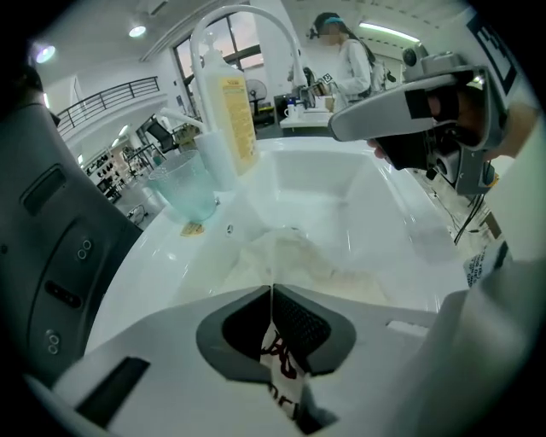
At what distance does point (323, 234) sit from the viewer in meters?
0.316

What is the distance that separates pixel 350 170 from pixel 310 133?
60.5cm

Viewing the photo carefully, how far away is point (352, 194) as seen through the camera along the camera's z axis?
1.130 ft

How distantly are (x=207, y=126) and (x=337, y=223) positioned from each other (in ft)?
1.205

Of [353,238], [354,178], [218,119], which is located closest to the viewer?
[218,119]

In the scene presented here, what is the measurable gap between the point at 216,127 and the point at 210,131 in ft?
0.045

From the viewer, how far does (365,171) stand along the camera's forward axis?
29.4cm

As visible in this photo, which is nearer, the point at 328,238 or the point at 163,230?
the point at 163,230

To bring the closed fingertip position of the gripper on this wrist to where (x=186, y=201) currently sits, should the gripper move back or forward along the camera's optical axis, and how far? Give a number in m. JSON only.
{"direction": "forward", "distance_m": 0.052}

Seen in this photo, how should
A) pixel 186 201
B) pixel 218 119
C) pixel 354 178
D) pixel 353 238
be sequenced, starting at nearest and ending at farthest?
pixel 186 201 < pixel 218 119 < pixel 353 238 < pixel 354 178

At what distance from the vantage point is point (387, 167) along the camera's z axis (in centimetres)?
24.1

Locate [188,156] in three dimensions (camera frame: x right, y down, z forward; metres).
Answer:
(-0.129, -0.097, 0.165)

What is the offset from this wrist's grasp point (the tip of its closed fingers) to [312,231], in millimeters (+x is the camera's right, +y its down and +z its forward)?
(96, -23, 215)

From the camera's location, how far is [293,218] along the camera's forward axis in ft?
1.178

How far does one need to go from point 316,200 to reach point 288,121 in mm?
694

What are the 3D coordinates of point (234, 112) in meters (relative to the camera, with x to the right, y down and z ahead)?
(-0.073, -0.205, 0.198)

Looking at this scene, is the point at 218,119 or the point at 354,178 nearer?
the point at 218,119

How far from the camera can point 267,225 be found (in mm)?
344

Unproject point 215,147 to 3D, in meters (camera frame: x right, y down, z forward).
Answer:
(-0.099, -0.126, 0.195)

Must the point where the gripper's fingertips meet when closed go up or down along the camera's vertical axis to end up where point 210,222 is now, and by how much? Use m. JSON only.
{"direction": "up", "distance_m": 0.049}

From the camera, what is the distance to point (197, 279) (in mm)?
158

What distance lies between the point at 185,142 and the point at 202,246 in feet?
9.322

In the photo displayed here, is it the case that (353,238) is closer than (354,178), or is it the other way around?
(353,238)

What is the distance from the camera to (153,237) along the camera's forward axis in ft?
0.548

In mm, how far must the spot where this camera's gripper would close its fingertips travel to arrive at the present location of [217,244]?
135

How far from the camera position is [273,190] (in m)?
0.406

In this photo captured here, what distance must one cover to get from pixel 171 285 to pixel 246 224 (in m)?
0.177
